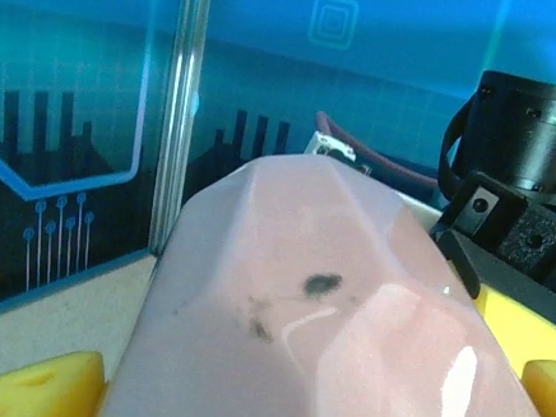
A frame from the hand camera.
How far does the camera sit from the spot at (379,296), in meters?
Estimated at 0.078 meters.
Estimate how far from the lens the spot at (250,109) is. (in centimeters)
About 86.9 centimeters.
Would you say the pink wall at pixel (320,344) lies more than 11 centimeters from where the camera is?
no
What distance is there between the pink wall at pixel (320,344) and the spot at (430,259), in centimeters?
About 4.1 centimeters apart.
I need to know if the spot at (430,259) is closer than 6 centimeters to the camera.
no
